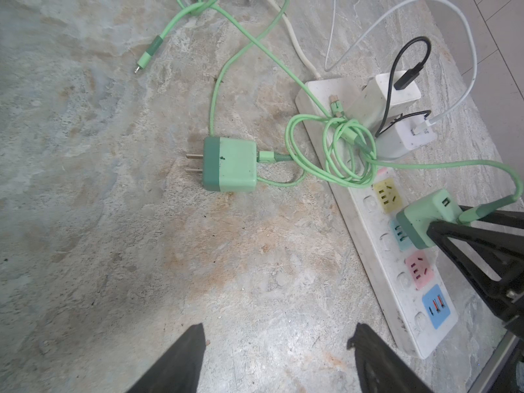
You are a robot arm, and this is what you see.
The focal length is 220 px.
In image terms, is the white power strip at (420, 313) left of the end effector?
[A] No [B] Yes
[A]
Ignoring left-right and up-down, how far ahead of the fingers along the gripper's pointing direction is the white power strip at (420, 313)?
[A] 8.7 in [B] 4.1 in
[B]
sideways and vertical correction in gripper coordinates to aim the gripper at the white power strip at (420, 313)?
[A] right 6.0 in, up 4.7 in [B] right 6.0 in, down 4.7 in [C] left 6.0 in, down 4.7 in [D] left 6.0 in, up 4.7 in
[B]
